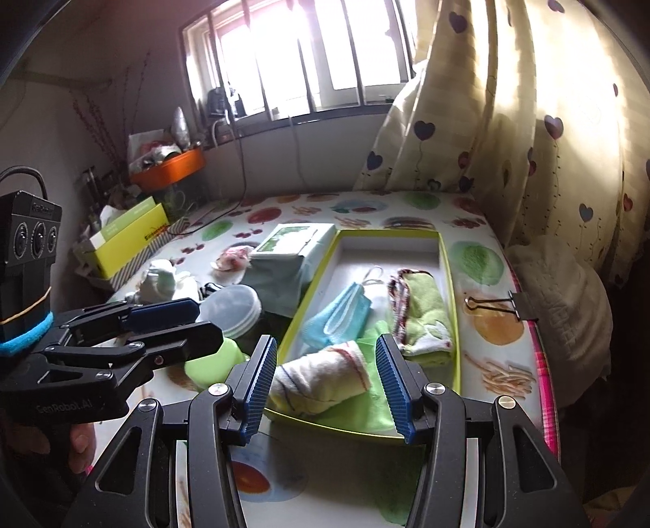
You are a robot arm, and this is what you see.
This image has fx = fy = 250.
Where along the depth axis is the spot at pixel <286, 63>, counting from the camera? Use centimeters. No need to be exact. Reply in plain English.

From the viewpoint of this photo, the spot at pixel <286, 63> is 53 centimeters away.

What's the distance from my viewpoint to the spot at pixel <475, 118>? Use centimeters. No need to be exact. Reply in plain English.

The distance from the camera to the spot at pixel <475, 118> is 38 centimeters.

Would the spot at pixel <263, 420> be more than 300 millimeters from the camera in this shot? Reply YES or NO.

NO

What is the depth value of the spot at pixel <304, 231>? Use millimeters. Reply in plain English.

The range from the camera to the spot at pixel <304, 231> is 328 millimeters.

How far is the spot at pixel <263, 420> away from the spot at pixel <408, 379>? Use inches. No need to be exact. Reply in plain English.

The direct distance between the spot at pixel <263, 420> and the spot at pixel <408, 379> works out to 7 inches.

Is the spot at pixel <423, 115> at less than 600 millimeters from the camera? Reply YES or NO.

YES

